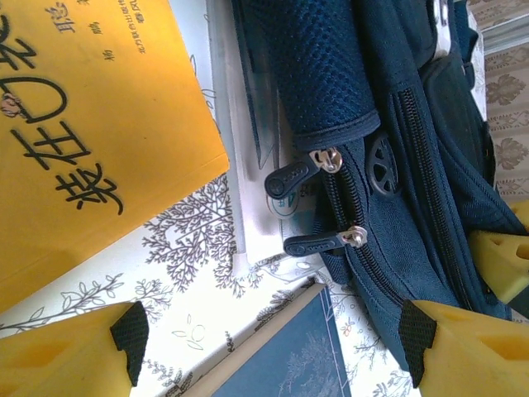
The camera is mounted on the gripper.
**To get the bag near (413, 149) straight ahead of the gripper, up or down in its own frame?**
up

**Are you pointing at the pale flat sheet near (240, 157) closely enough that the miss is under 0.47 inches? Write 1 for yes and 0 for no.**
0

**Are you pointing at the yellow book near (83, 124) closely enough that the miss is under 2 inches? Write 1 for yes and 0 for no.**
0

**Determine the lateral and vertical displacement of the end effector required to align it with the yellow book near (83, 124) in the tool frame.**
left 2.3 inches, up 1.9 inches

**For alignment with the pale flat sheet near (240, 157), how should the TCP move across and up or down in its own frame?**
left 0.6 inches, up 0.8 inches

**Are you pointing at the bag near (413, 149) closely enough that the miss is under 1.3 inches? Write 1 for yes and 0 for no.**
0

